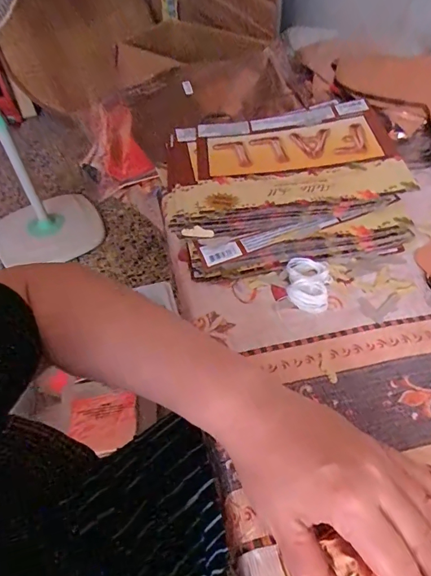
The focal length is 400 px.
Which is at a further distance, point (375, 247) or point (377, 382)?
point (375, 247)

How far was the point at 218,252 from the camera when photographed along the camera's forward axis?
346 millimetres

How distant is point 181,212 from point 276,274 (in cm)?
10.2

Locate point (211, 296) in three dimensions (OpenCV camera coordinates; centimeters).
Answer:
(-0.3, 0.7, 35.2)

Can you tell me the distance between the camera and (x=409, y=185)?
1.171 ft

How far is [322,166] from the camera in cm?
38.7

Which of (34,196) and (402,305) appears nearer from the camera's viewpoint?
(402,305)

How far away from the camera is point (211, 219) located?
35.6 centimetres

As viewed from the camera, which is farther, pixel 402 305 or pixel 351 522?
pixel 402 305

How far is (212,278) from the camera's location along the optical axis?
0.358 metres

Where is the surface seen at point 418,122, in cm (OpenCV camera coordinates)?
(22.8, -18.6, 45.1)

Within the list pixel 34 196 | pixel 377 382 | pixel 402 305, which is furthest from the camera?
pixel 34 196

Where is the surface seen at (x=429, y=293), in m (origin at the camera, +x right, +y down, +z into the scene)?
(0.180, 0.004, 0.338)

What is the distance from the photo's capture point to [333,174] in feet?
1.246

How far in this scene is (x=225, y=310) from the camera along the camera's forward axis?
1.114 feet

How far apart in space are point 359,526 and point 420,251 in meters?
0.253

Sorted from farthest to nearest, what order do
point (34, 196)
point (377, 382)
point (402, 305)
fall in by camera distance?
point (34, 196)
point (402, 305)
point (377, 382)

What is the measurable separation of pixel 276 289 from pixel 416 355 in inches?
4.72

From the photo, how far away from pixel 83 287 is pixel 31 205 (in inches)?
49.24

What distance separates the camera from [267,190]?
0.368m

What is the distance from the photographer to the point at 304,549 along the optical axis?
212mm

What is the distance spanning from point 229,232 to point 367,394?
0.172m

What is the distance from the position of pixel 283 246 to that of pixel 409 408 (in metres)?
0.161
